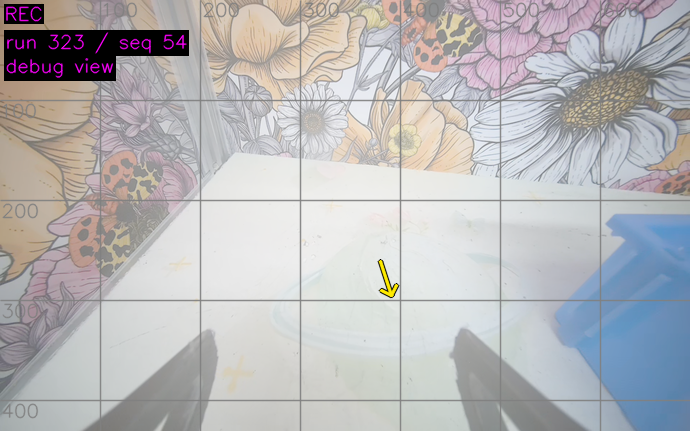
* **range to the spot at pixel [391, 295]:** 0.248 meters
